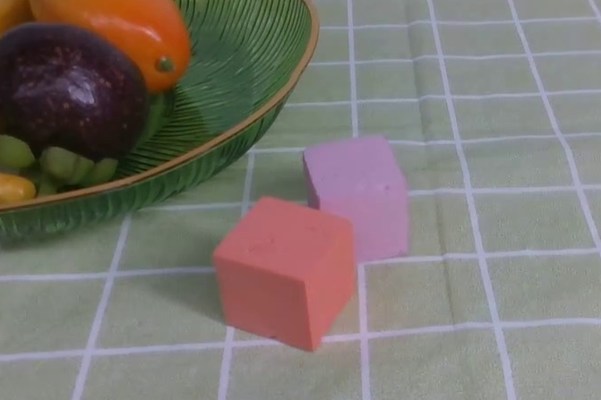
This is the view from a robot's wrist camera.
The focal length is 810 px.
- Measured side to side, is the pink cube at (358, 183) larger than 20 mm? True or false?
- True.
